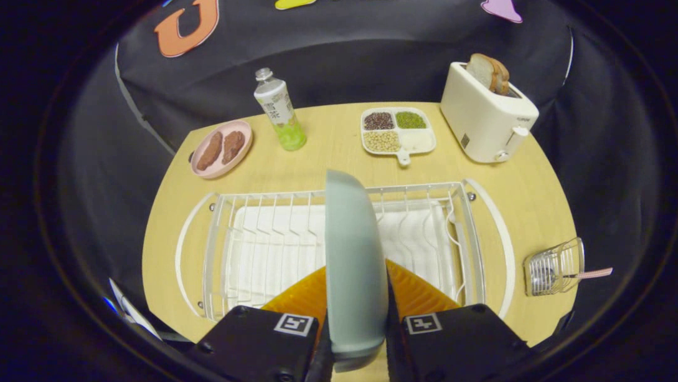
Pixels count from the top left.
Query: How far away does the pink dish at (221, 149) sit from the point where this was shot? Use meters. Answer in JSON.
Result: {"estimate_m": 0.512}
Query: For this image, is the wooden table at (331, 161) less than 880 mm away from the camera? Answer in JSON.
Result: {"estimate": true}
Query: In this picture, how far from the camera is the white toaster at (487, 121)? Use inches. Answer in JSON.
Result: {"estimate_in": 10.4}
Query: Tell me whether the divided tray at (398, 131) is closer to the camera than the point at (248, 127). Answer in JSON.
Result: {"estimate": true}
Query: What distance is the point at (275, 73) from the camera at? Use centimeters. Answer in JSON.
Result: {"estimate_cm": 50.3}
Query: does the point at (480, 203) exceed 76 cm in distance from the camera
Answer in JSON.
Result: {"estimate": false}
